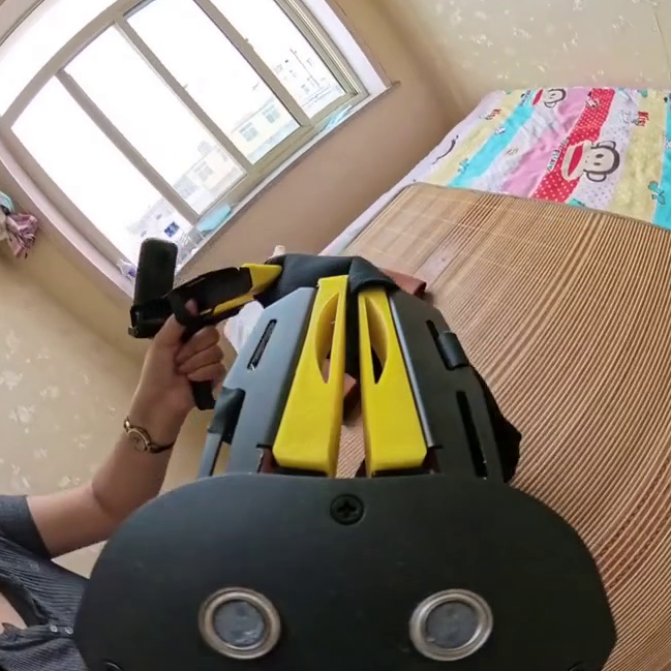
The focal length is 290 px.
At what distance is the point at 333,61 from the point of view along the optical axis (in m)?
1.511

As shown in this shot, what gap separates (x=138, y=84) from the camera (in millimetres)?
1134

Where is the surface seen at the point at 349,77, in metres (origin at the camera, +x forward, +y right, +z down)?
(1.581, 0.088, -1.879)

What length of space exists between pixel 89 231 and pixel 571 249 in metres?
2.417

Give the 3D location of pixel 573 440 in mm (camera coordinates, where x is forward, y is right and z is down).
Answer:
(418, 436, 217)

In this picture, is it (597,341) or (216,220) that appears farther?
(216,220)

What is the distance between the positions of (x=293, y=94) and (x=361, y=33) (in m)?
0.669

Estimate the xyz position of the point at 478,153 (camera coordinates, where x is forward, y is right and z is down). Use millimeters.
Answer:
(1047, 655, -809)

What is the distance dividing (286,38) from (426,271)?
79.77 inches

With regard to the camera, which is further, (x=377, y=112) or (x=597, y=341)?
(x=377, y=112)

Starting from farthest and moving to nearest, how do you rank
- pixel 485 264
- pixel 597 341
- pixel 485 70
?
pixel 485 70, pixel 485 264, pixel 597 341

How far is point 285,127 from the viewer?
1642 mm

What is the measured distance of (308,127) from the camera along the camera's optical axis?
5.433 ft

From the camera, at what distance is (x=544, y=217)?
0.682m

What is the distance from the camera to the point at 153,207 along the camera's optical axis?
1.529 metres

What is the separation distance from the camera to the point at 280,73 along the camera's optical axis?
1454mm

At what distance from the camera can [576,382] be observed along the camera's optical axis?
0.464m

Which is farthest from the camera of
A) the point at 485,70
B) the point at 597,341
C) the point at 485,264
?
the point at 485,70

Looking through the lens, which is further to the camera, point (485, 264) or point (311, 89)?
point (311, 89)

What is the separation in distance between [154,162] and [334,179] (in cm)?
119.6

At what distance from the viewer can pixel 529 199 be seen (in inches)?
29.17

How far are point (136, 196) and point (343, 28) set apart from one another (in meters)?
1.796

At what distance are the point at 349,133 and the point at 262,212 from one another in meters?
0.780
